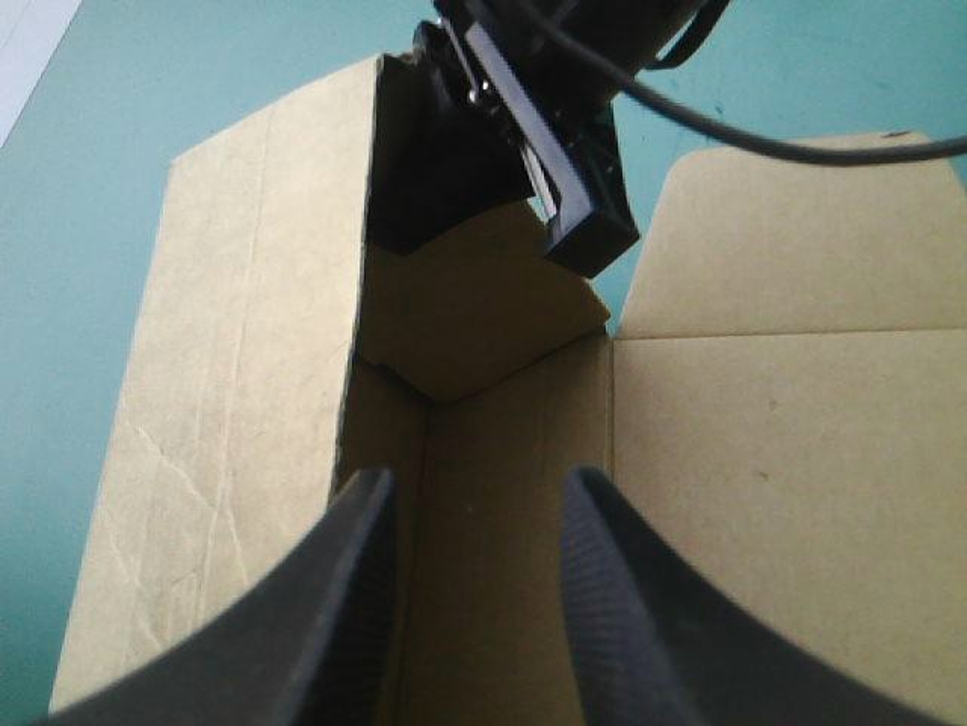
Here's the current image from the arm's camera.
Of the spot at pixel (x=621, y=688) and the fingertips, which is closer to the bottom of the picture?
The spot at pixel (x=621, y=688).

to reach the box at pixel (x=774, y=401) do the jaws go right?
yes

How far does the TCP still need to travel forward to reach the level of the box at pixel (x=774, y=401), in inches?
About 7.7 in.

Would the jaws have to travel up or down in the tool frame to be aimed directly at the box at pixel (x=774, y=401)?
Down.

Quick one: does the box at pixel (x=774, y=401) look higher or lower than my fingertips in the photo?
Higher.

